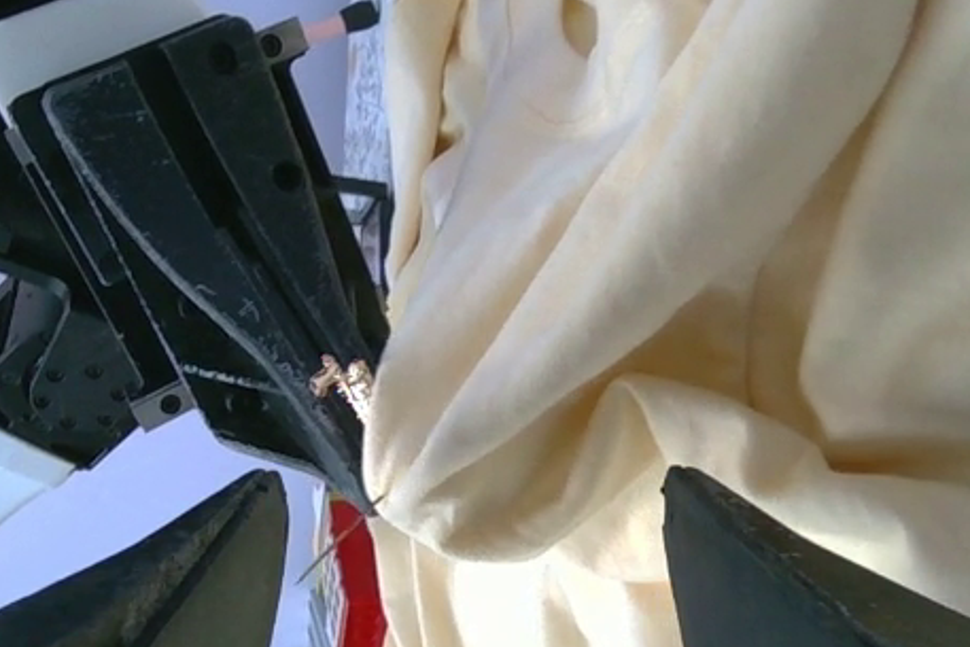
Prompt: How far past the fingertips, in the pointing direction, is the cloth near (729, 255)?
Response: The cloth: 3.9 cm.

Prompt: Is the cloth right of the gripper or left of it?
Response: Right!

